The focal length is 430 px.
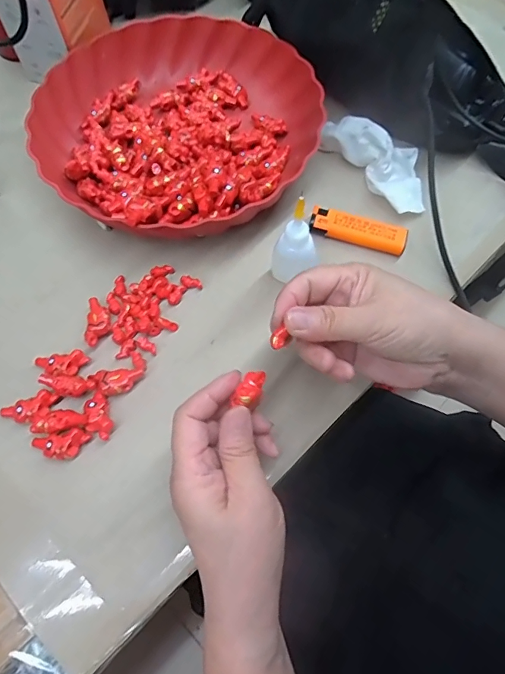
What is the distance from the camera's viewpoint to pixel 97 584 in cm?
26.7

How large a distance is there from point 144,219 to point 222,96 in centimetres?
18.8

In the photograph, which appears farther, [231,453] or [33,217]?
[33,217]

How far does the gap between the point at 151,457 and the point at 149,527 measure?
0.145ft

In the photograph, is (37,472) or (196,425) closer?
(196,425)

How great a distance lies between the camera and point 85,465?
291 mm

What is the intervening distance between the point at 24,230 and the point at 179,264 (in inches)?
5.56

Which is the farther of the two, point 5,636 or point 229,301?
point 229,301

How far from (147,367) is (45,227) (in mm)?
163

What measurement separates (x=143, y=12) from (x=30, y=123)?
0.277 meters

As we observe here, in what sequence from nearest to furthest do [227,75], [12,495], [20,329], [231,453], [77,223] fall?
[231,453], [12,495], [20,329], [77,223], [227,75]

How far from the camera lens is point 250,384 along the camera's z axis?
0.831 ft

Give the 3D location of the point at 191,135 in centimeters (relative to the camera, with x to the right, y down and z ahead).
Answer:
(-5.6, -18.3, 39.6)

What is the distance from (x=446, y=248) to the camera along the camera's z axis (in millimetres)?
357

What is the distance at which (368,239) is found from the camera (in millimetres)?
359

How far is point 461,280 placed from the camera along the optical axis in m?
0.354

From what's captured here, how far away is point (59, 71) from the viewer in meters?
0.393

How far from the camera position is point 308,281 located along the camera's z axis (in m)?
0.269

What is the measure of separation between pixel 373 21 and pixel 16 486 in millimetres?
435

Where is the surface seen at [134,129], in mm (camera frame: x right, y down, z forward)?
(-107, -188, 394)

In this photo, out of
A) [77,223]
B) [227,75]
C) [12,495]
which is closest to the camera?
[12,495]

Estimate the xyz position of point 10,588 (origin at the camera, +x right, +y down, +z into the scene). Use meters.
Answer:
(-0.147, 0.153, 0.264)

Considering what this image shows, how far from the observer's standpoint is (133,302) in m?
0.337
